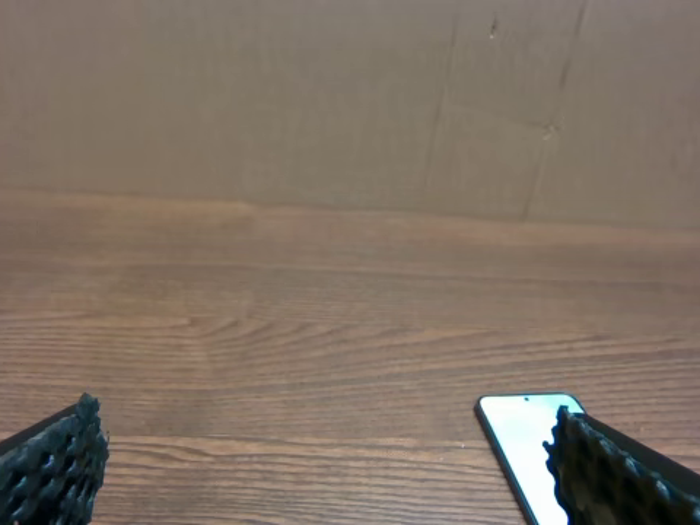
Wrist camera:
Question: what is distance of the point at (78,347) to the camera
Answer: 34.8cm

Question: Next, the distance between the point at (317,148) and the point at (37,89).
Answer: 33.5cm

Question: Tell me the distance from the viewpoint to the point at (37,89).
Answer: 53.7cm

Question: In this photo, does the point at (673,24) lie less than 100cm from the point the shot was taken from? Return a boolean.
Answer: true

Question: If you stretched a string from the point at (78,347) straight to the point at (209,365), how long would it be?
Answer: 10.1cm

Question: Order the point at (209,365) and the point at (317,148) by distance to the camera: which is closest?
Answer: the point at (209,365)

